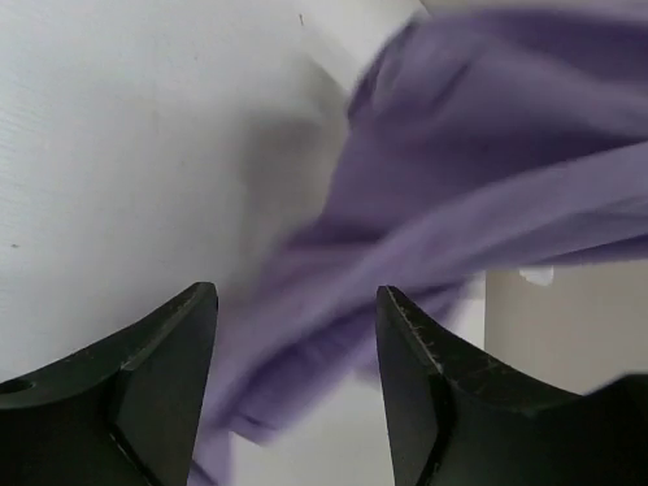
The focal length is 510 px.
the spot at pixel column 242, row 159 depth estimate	37.2 centimeters
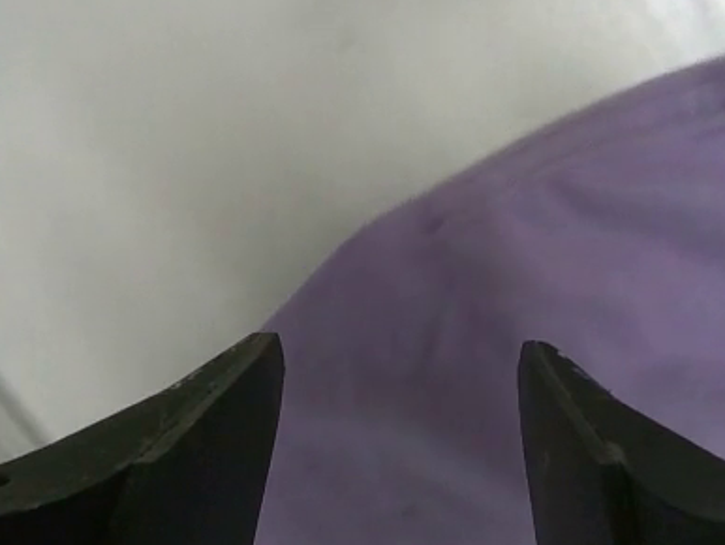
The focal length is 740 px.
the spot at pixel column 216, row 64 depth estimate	17.5 centimeters
